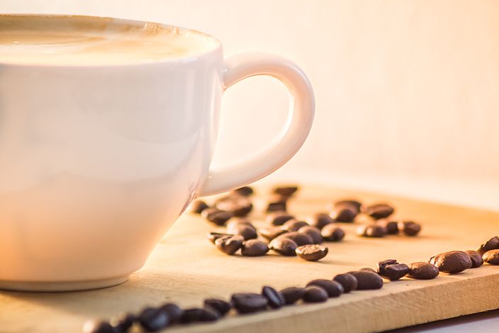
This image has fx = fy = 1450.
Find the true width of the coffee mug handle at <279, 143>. 2.9cm.
